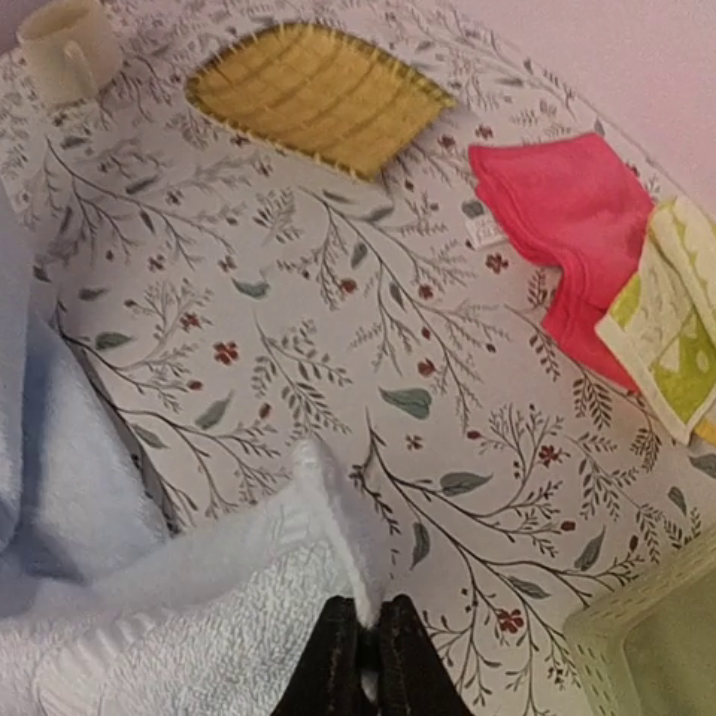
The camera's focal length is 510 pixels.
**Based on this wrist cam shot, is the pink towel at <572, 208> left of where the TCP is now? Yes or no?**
No.

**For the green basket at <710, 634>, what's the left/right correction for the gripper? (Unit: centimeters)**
23.6 to the right

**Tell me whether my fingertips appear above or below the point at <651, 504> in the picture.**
Below.

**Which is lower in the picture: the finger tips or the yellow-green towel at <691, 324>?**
The finger tips.

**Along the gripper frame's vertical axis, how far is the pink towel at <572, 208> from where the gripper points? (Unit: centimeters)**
3.8 up

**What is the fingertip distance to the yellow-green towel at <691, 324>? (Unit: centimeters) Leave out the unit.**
31.7

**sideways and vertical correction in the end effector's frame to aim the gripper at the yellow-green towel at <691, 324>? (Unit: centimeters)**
22.9 to the right and 2.1 down

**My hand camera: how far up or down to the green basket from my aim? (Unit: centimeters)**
19.1 down

